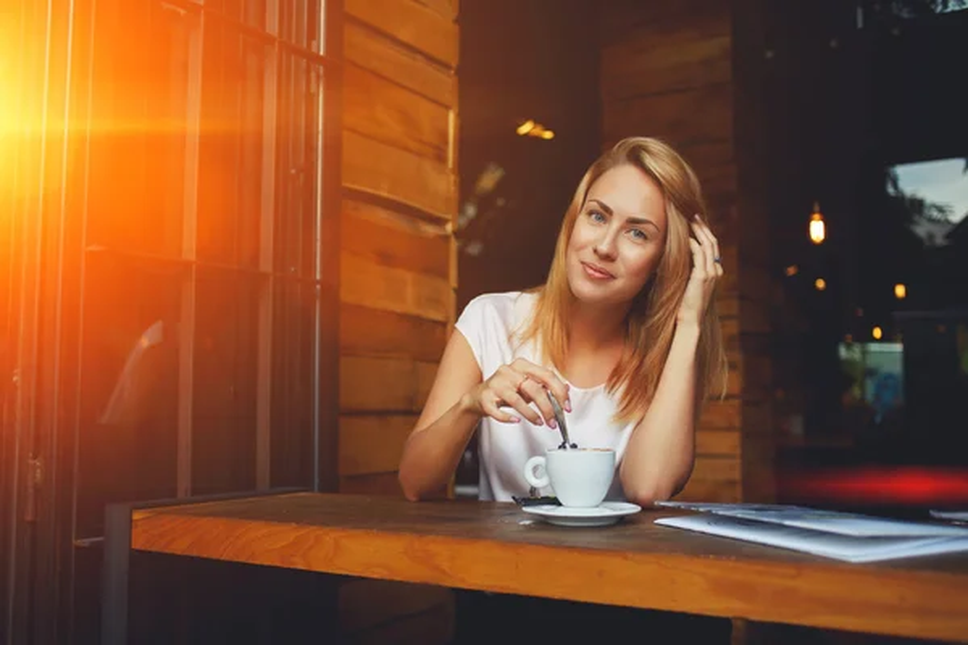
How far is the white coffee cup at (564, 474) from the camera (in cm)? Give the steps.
Endpoints: (523, 475), (614, 475)
Actual size: about 12.2 cm
Apparent size = 614 - 523 = 91 px
Focal length: about 910 px
Distance from the camera = focal length * actual size / apparent size = 910 * 12.2 / 91 = 122.0 cm
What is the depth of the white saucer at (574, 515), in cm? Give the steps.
Endpoints: (527, 514), (641, 510)
Actual size: about 14.9 cm
Apparent size = sqrt((641 - 527)^2 + (514 - 510)^2) = 114 px
Distance from the camera = focal length * actual size / apparent size = 910 * 14.9 / 114 = 118.9 cm
